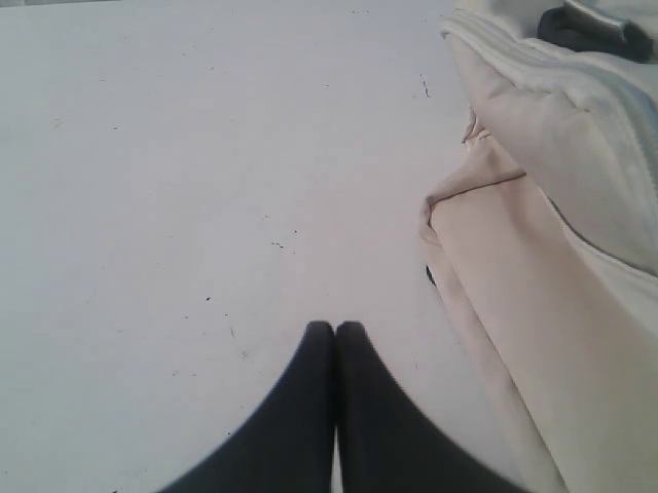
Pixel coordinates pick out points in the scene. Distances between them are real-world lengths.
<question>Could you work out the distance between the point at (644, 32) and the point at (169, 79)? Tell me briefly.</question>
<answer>It's about 0.403 m.</answer>
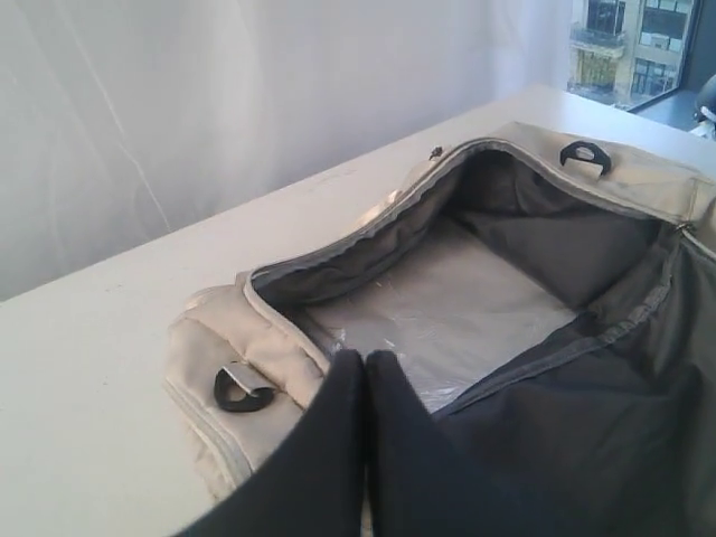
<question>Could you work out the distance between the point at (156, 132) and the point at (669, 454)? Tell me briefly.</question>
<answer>It's about 0.682 m.</answer>
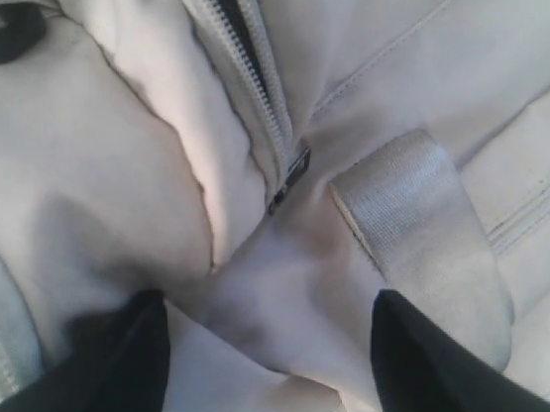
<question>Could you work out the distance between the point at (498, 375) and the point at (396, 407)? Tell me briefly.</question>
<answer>It's about 0.030 m.</answer>
